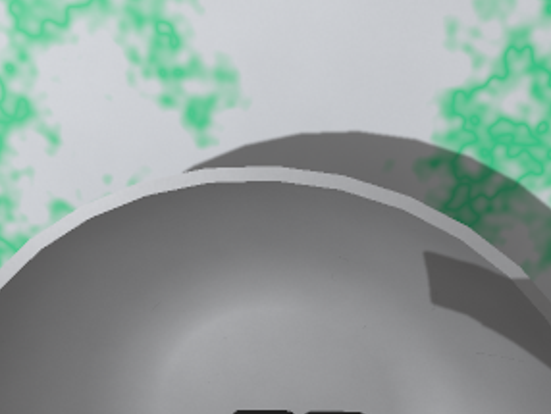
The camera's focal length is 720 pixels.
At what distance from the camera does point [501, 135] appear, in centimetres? 17.5 centimetres
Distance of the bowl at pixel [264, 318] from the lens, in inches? 7.5 inches
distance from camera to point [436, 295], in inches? 6.9 inches
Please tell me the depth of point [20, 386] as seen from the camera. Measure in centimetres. 18.4 centimetres
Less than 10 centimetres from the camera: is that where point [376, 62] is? no
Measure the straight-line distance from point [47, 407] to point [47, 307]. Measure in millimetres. 34 millimetres
